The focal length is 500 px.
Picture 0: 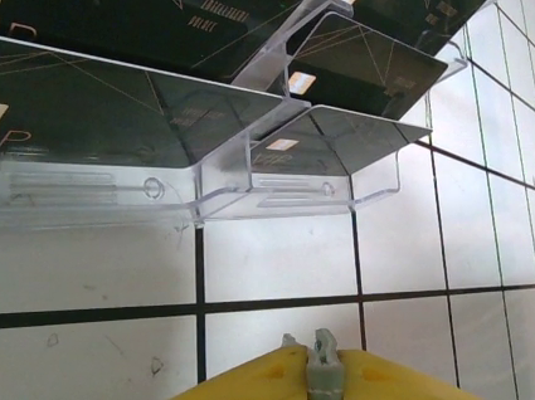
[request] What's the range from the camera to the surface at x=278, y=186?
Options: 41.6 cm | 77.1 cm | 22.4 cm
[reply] 22.4 cm
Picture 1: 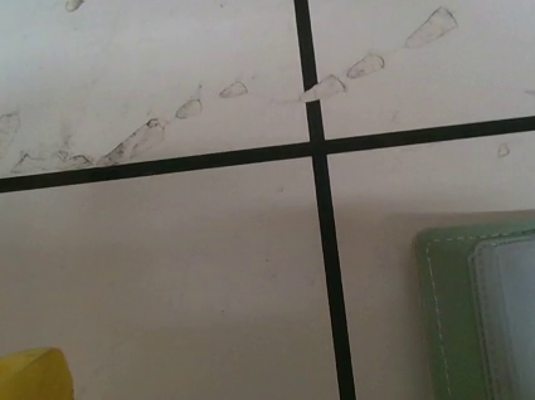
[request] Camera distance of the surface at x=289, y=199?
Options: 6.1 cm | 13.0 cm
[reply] 13.0 cm
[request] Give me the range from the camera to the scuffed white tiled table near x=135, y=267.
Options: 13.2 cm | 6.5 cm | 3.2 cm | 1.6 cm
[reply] 13.2 cm
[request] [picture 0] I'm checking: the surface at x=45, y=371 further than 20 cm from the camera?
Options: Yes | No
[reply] No
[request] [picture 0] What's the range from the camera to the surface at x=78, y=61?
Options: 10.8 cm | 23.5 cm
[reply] 10.8 cm
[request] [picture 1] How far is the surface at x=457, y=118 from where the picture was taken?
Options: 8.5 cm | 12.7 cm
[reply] 12.7 cm
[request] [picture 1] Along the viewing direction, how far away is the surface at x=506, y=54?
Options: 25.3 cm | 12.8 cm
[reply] 12.8 cm
